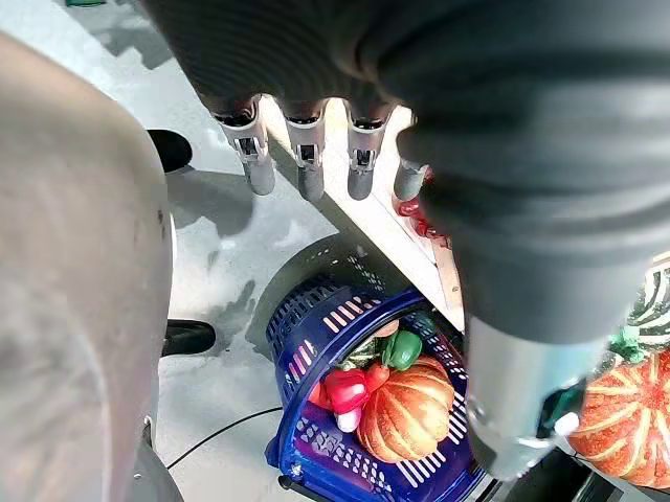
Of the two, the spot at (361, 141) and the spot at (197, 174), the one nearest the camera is the spot at (361, 141).
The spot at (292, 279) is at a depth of 688 millimeters.
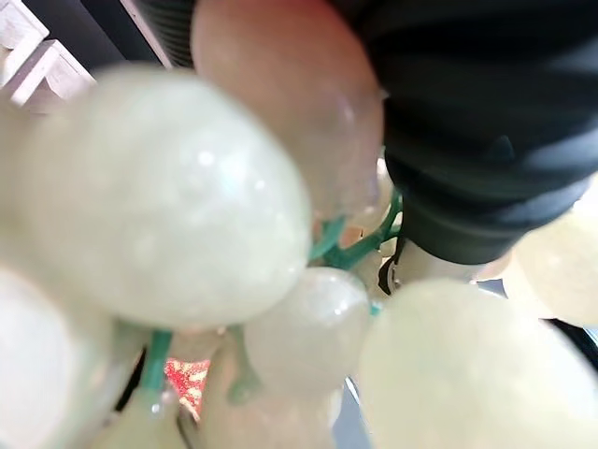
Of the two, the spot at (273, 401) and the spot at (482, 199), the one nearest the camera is the spot at (482, 199).
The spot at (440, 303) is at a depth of 72 millimeters.
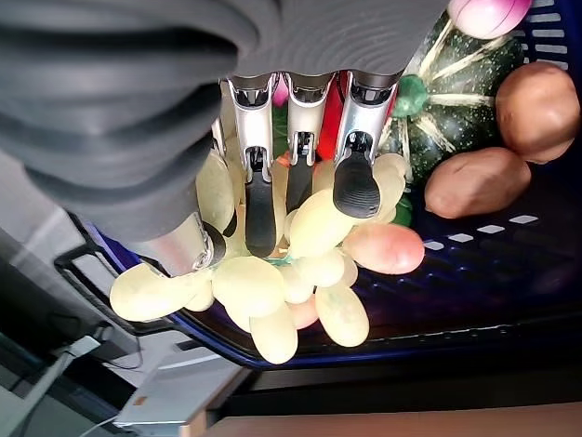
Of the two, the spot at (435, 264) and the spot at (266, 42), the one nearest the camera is the spot at (266, 42).
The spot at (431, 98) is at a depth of 328 millimeters.
